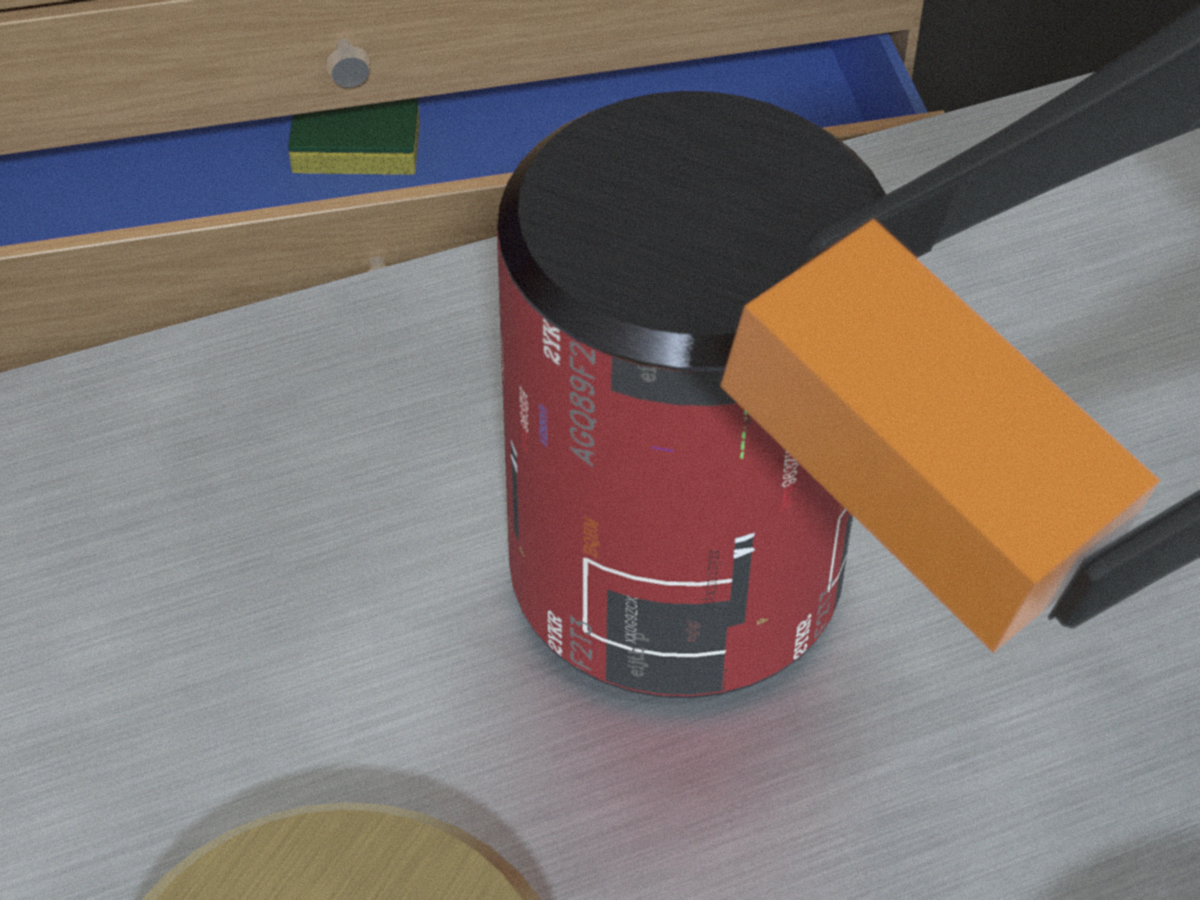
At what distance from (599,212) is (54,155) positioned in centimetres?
123.8

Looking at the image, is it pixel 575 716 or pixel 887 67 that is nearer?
pixel 575 716

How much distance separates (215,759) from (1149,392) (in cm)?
23.6

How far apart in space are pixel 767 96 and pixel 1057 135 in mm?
1307

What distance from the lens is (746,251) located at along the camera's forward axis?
15.35 inches

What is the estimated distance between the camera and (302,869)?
391 mm

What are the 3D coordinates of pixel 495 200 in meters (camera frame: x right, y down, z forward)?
(-0.068, -0.162, 1.400)

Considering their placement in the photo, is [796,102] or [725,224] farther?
[796,102]

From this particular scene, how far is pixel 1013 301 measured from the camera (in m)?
0.537

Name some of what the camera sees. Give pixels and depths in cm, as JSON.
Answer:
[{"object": "can", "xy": [635, 405], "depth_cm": 38.6}]

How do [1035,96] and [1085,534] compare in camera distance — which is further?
[1035,96]

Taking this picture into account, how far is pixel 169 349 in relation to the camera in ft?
1.718

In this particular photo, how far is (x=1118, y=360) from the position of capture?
1.720 ft

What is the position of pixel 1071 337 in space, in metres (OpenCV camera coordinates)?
(0.116, -0.028, 0.529)

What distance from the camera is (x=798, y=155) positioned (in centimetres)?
40.7

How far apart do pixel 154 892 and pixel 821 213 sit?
0.173 m

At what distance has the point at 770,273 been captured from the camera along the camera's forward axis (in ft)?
1.267

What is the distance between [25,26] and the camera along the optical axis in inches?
52.05
